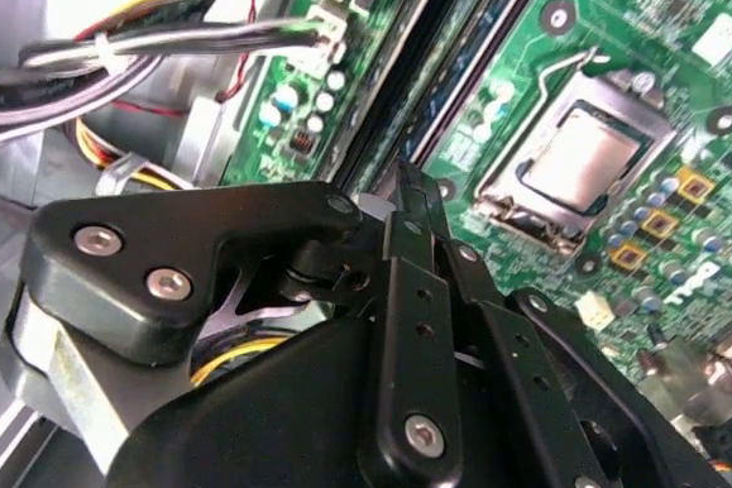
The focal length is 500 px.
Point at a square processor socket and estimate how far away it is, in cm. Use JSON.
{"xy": [578, 180], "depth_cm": 19.0}
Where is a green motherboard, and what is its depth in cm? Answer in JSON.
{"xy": [603, 163], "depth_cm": 18.6}
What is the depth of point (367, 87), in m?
0.164
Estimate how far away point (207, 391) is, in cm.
6.6
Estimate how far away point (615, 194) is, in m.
0.192
